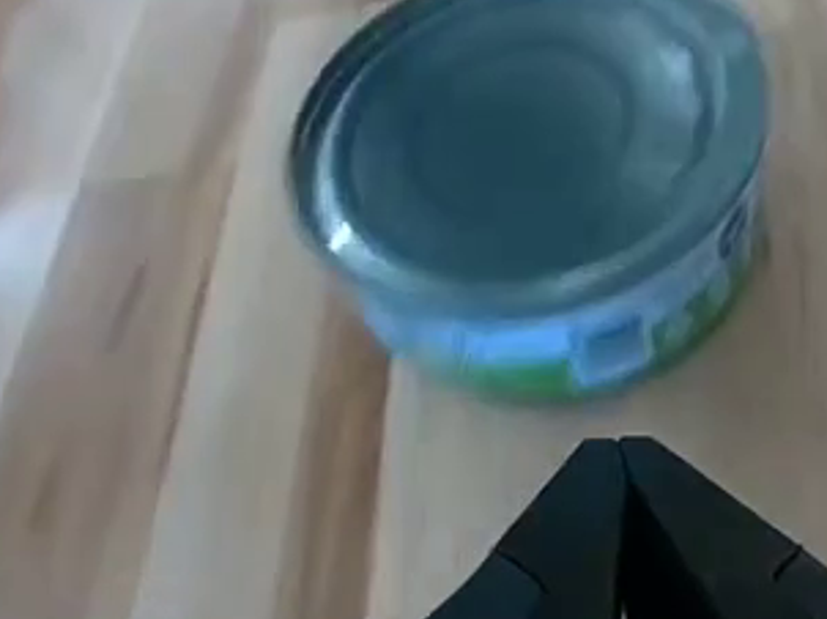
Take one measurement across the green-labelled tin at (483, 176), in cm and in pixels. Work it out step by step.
Physical size: about 8.0 cm
Edges: (291, 176), (759, 176)
Size in pixels = 759 - 291 = 468 px
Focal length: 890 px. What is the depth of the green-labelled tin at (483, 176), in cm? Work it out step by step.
Depth = focal length * physical size / size in pixels = 890 * 8.0 / 468 = 15.2 cm
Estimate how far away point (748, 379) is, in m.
0.156
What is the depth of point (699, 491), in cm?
8.8
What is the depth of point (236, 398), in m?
0.176
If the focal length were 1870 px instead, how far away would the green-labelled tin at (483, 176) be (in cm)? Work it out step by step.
Depth = focal length * physical size / size in pixels = 1870 * 8.0 / 468 = 32.0 cm
